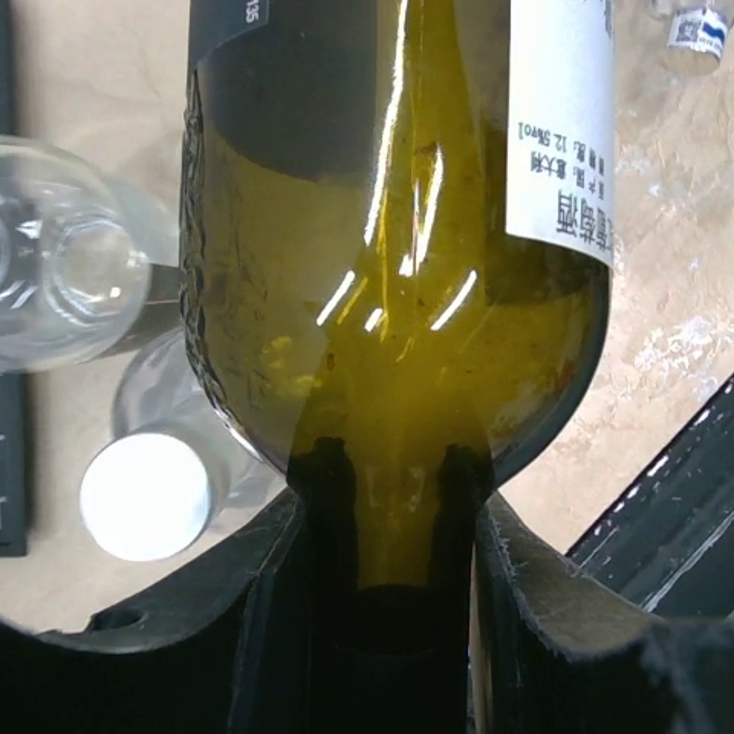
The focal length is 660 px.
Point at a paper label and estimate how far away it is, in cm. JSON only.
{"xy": [563, 38], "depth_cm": 9.2}
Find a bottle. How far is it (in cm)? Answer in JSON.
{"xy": [396, 214], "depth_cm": 8.8}
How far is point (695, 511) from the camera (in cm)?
43.3
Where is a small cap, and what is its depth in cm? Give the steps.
Position in the image: (144, 485)
Opposite edges: (82, 508), (208, 484)
Apparent size = √((208 − 82)² + (508 − 484)²) = 128 px
Physical size ≈ 3.1 cm
Depth = focal length × physical size / apparent size = 660 × 3.1 / 128 = 16.0 cm
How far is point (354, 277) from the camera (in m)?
0.089
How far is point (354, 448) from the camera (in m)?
0.098
